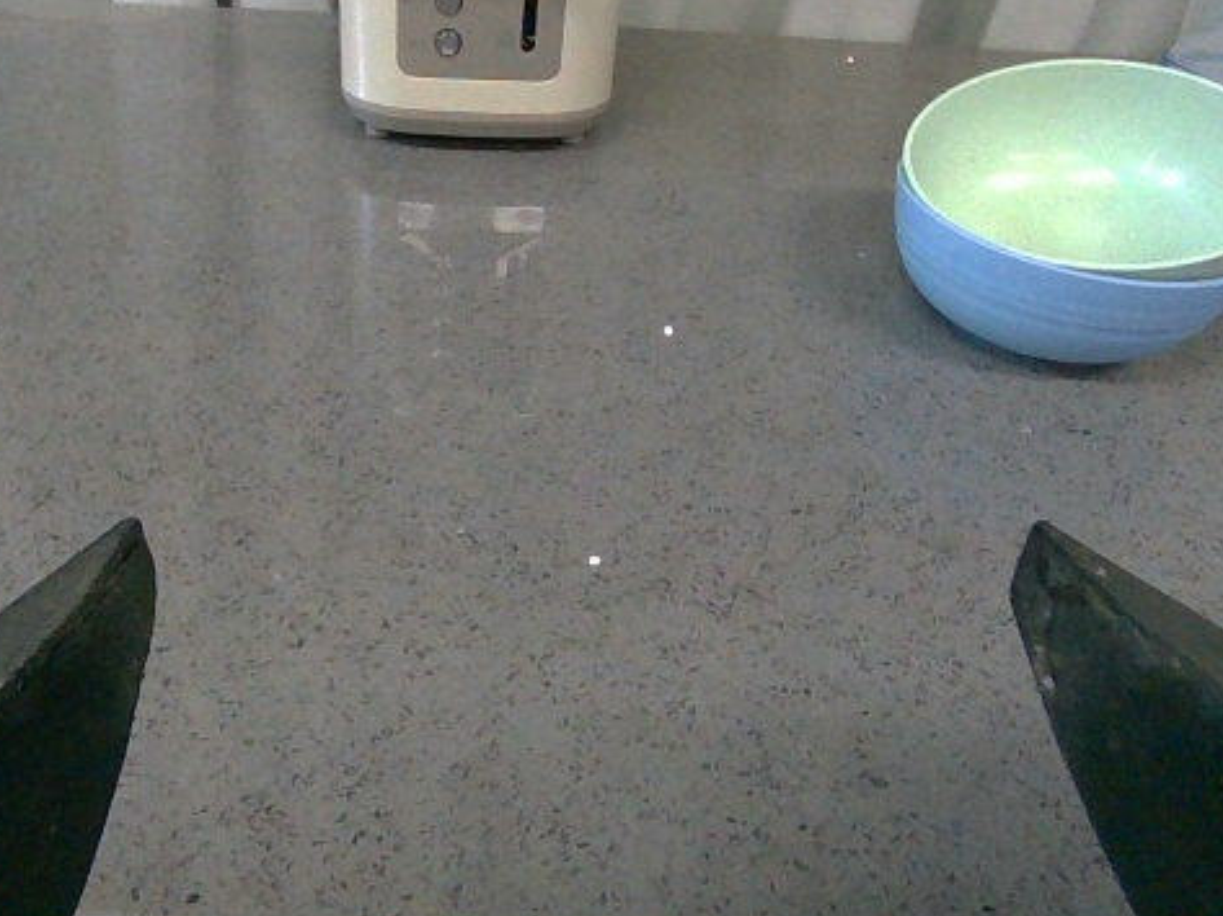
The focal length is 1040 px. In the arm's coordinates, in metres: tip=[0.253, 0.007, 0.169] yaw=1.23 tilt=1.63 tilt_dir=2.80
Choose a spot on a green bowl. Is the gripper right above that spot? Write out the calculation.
Green bowl: pixel (1084, 164)
Where the gripper would land: below the image
Error right in the image: about 0.261 m
Error up in the image: about 0.351 m
Image right, in the arm's axes = (cos(yaw), sin(yaw)) = (cos(1.23), sin(1.23)) = (0.334, 0.942)
Image up, in the arm's axes = (-sin(yaw), cos(yaw)) = (-0.942, 0.334)
Move = error right * image right + error up * image up = 0.261 * (0.334, 0.942) + 0.351 * (-0.942, 0.334) = (-0.243, 0.363) m
New position = tip + move = (0.253, 0.007) + (-0.243, 0.363) = (0.010, 0.370) m
Length of the move = sqrt((-0.243)^2 + 0.363^2) = 0.437 m
Lined up (within 0.02 m)? 0.437 >= 0.02, so no
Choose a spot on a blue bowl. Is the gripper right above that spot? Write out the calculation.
Blue bowl: pixel (1043, 311)
Where the gripper would land: below the image
Error right in the image: about 0.200 m
Error up in the image: about 0.253 m
Image right, in the arm's axes = (cos(yaw), sin(yaw)) = (cos(1.23), sin(1.23)) = (0.334, 0.942)
Image up, in the arm's axes = (-sin(yaw), cos(yaw)) = (-0.942, 0.334)
Move = error right * image right + error up * image up = 0.200 * (0.334, 0.942) + 0.253 * (-0.942, 0.334) = (-0.172, 0.273) m
New position = tip + move = (0.253, 0.007) + (-0.172, 0.273) = (0.081, 0.280) m
Length of the move = sqrt((-0.172)^2 + 0.273^2) = 0.323 m
Lined up (within 0.02 m)? 0.323 >= 0.02, so no
